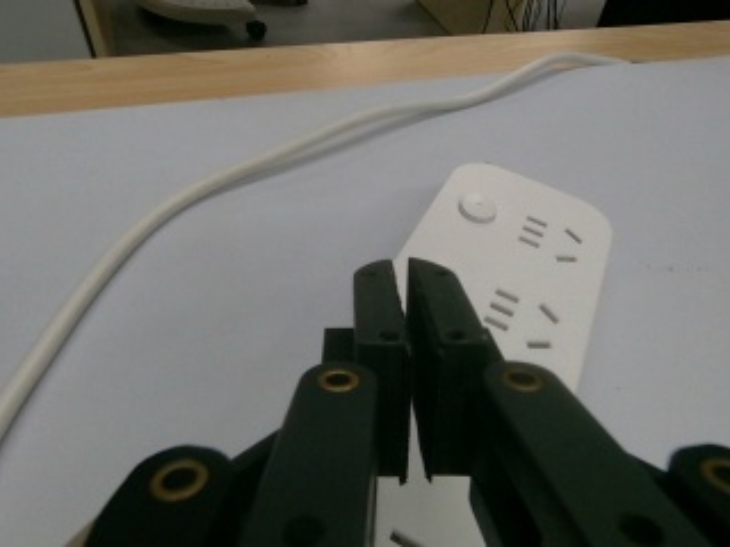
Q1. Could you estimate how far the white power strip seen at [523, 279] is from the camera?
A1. 0.172 m.

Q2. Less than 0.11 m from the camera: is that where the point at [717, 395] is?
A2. No.

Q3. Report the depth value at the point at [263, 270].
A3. 0.199 m.

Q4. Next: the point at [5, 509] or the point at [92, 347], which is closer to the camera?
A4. The point at [5, 509].

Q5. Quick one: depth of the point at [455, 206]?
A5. 0.193 m.

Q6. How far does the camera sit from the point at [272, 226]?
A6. 0.215 m.

